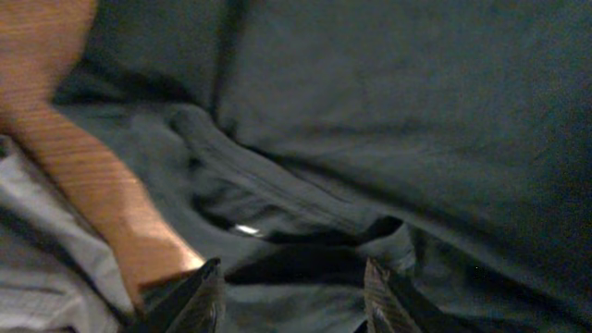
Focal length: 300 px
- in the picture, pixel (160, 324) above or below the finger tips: Below
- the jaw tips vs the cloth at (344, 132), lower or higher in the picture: Lower
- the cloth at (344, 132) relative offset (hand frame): Right: 2.9 centimetres, up: 1.1 centimetres, forward: 10.0 centimetres
